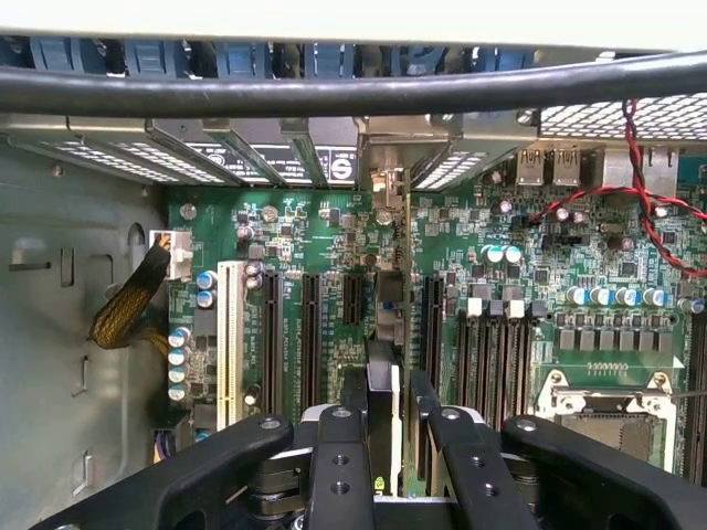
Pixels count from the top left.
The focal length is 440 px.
1. At what distance from the camera does the spot at pixel x=325, y=334 appear? Use metres. Answer in JSON.
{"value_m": 0.226}
2. Tell me the distance from the camera to the spot at pixel x=554, y=186. Use metres. Answer in JSON.
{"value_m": 0.209}
3. Which one is closer up, the spot at pixel x=104, y=500 or the spot at pixel x=152, y=248? Answer in JSON.
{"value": "spot at pixel x=104, y=500"}
4. what depth is the spot at pixel x=146, y=481 at
Use metres. Answer in JSON.
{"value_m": 0.080}
